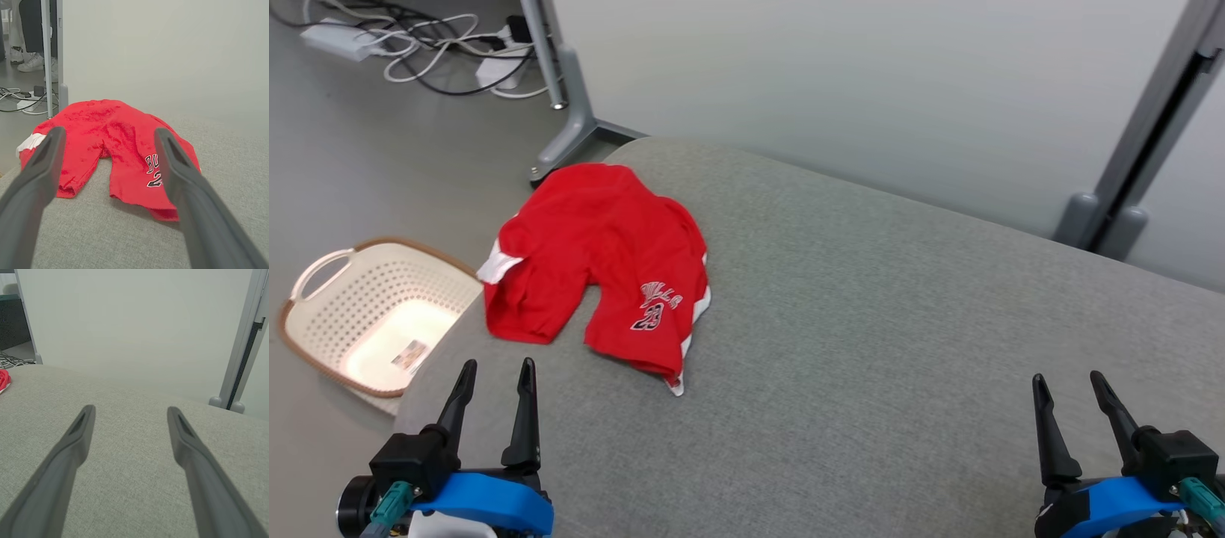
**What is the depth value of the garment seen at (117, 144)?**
33.9 centimeters

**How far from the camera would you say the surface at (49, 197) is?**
8.1 centimeters

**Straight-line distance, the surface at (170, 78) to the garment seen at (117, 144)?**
37.7 centimeters

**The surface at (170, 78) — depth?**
65.1 centimeters

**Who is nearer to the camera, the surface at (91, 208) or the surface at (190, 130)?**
the surface at (91, 208)

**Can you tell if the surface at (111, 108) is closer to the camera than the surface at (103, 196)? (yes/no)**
no

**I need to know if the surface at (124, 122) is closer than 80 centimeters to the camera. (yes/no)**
yes

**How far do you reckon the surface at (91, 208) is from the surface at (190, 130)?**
25.4 centimeters

